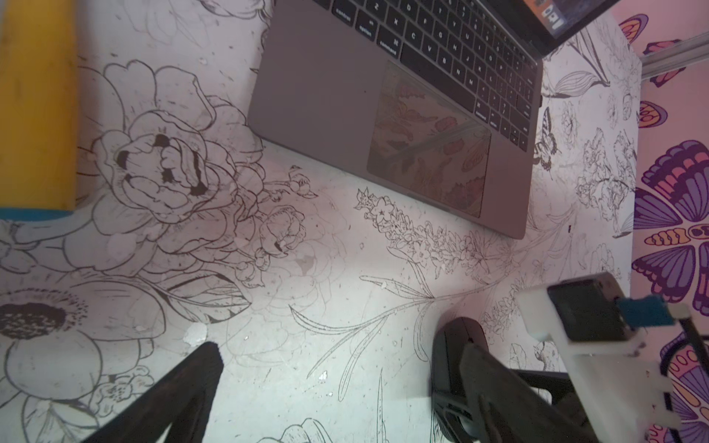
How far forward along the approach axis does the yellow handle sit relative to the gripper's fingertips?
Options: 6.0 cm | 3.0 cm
6.0 cm
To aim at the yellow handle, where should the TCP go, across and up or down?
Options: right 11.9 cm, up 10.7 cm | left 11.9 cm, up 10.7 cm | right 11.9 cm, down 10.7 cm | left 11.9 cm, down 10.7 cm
left 11.9 cm, up 10.7 cm
